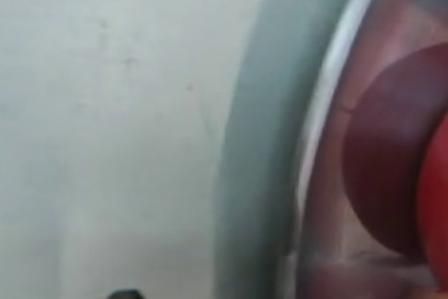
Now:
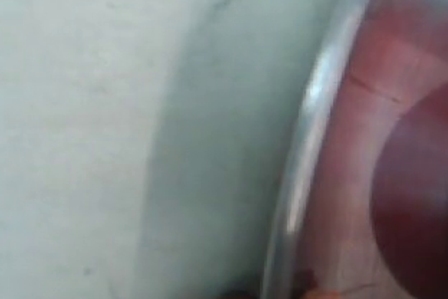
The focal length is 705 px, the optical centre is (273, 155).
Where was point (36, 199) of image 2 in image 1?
[163, 22]
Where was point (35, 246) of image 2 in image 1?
[157, 58]
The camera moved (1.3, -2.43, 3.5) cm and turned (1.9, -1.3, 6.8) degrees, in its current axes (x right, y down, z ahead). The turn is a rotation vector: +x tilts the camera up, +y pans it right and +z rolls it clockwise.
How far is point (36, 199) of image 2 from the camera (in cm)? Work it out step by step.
Match in image 1: (163, 22)
Lens distortion: small
With the camera's turn undone = (163, 22) rotated by (-1.9, 1.3, -6.8) degrees = (166, 59)
Disparity in y = 59 - 199 = -140 px
Pixels from centre = 59 - 155 = -96 px
Depth = (focal length · move down - pixels from centre · move ahead) / disparity = (705 · (-2.43) - (-96) · 3.5) / (-140) = (-1713.15 - (-336)) / (-140) = -1377.15 / (-140) = 9.8 cm
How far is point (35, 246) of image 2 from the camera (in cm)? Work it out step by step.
Match in image 1: (157, 58)
Lens distortion: small
With the camera's turn undone = (157, 58) rotated by (-1.9, 1.3, -6.8) degrees = (165, 95)
Disparity in y = 95 - 246 = -151 px
Pixels from centre = 95 - 155 = -60 px
Depth = (focal length · move down - pixels from centre · move ahead) / disparity = (705 · (-2.43) - (-60) · 3.5) / (-151) = (-1713.15 - (-210)) / (-151) = -1503.15 / (-151) = 10.0 cm
